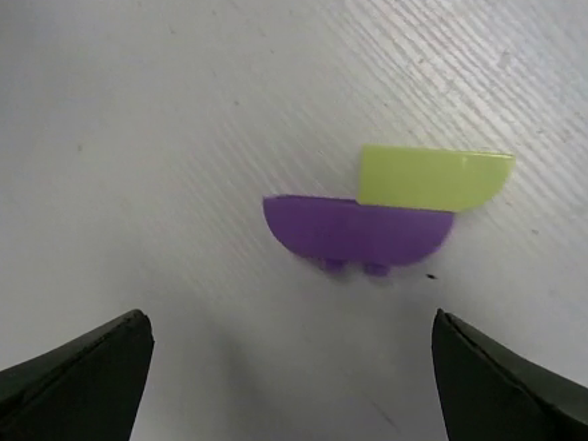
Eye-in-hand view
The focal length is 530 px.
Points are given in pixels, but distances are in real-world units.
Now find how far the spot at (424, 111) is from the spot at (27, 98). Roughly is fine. 167 mm.
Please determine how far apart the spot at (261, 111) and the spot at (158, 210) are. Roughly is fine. 60 mm.
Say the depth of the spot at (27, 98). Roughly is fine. 232 mm.
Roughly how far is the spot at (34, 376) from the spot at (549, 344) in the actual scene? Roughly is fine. 173 mm.
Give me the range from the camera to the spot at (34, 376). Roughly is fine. 95 mm.
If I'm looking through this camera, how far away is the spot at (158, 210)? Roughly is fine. 221 mm.
